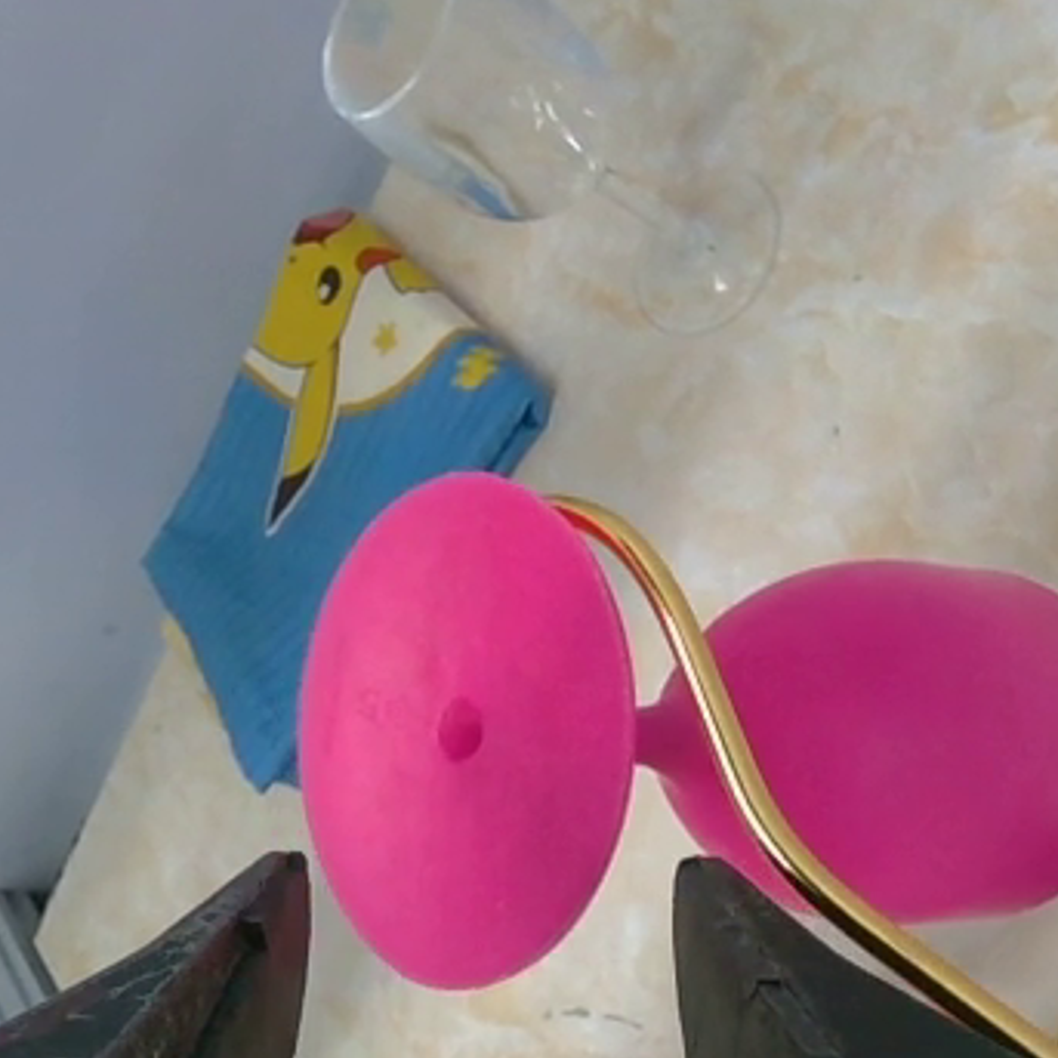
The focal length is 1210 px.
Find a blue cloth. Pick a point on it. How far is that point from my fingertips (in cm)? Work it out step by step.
Where the fingertips would meet: at (493, 856), depth ≈ 14.9 cm
Blue cloth: at (239, 575), depth ≈ 64.5 cm
Ahead = object depth − fingertip depth = 64.5 − 14.9 = 49.6 cm
Right of the fingertips ≈ -14.8 cm
Down from the fingertips ≈ -8.3 cm
Total distance = √(ahead² + right² + down²) = √(49.6² + (-14.8)² + (-8.3)²) = 52.4 cm
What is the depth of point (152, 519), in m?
0.745
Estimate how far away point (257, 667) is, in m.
0.613
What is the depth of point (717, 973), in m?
0.115
